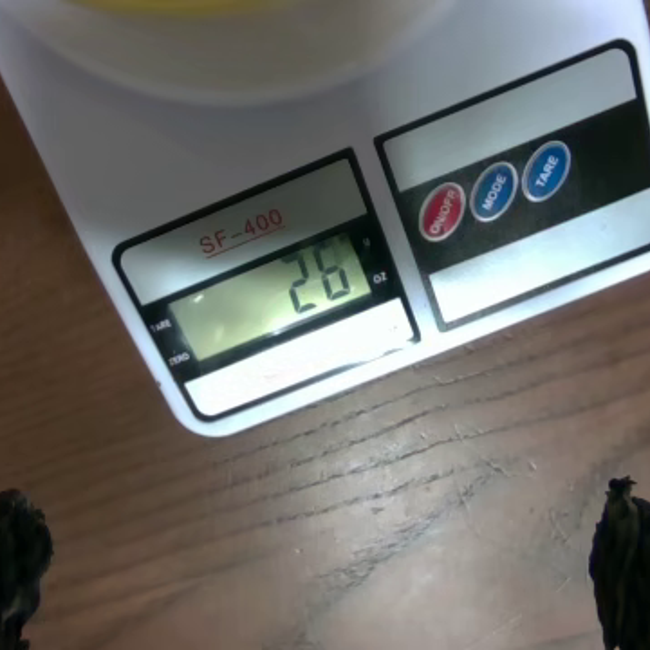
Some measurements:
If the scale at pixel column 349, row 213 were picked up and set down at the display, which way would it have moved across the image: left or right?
left
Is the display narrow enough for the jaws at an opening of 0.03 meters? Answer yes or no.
yes
